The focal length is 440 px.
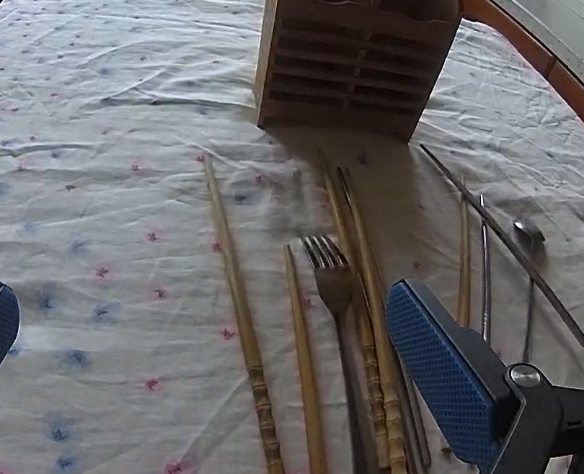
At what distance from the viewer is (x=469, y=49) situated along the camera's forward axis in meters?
0.58

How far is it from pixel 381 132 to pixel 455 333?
12.12 inches

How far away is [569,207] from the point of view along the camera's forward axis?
0.38 meters

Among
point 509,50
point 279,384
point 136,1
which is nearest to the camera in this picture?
point 279,384

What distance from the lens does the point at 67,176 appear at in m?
0.27

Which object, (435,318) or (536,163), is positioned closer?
(435,318)

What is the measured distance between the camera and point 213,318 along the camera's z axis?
0.24m

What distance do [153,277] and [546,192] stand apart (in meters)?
0.36

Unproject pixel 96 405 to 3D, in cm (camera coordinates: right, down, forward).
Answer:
(-8.7, 8.4, 18.8)

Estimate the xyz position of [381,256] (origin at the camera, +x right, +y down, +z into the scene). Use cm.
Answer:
(6.0, 1.4, 29.4)

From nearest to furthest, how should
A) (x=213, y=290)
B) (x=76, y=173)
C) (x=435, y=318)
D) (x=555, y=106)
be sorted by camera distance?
1. (x=435, y=318)
2. (x=213, y=290)
3. (x=76, y=173)
4. (x=555, y=106)

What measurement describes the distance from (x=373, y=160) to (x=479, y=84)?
0.852 ft

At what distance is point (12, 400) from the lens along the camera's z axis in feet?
0.57

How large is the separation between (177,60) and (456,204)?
11.21 inches

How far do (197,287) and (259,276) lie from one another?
3.7cm

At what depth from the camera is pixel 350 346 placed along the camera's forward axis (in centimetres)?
24.5

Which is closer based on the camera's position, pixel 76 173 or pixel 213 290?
pixel 213 290

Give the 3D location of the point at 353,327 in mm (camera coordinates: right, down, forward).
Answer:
(37, 53, 254)

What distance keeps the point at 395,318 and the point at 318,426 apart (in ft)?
0.39

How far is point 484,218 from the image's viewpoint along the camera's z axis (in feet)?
1.12

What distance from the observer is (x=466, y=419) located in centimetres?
7.9

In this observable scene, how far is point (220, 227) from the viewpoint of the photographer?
0.903 feet

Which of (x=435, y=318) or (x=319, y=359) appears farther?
(x=319, y=359)
